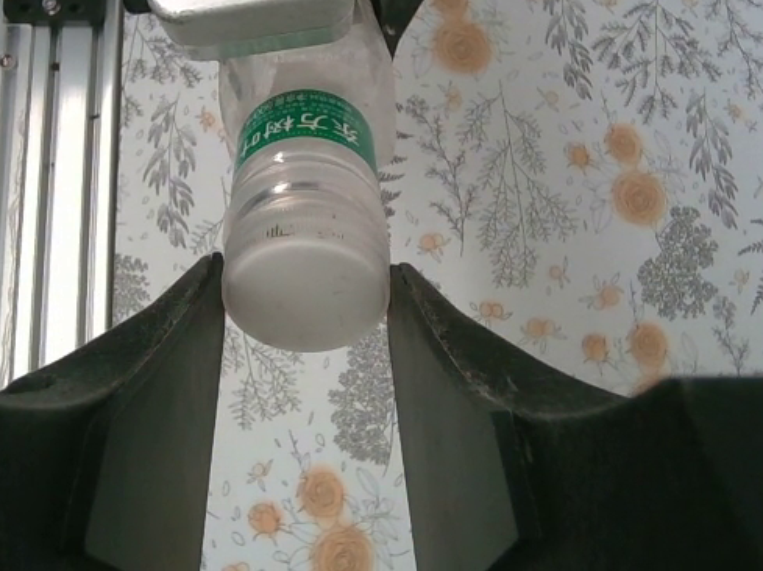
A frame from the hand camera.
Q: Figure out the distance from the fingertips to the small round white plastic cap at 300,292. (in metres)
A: About 0.008 metres from the small round white plastic cap at 300,292.
